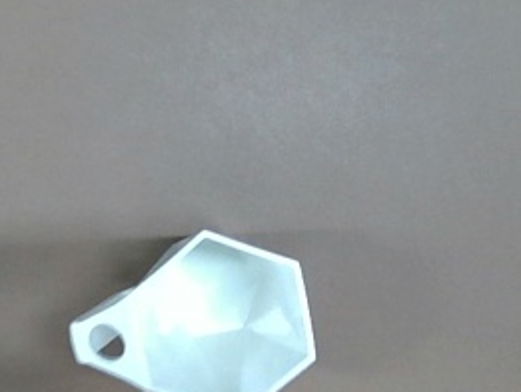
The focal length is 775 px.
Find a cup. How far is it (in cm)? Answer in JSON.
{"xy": [214, 323], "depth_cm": 41.6}
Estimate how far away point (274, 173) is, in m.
0.426
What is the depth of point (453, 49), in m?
0.418
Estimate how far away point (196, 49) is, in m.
0.419
